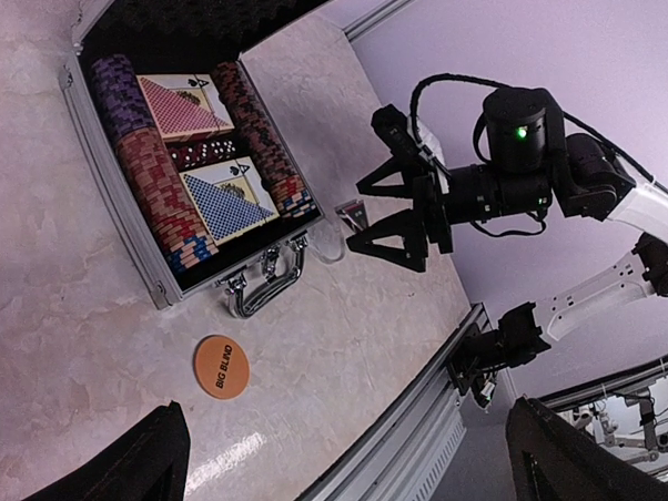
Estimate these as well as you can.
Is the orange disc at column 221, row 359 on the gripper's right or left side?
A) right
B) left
B) left
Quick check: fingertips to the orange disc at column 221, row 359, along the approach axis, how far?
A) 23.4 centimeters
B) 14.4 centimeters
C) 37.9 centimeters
B) 14.4 centimeters
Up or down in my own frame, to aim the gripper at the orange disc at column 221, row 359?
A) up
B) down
B) down
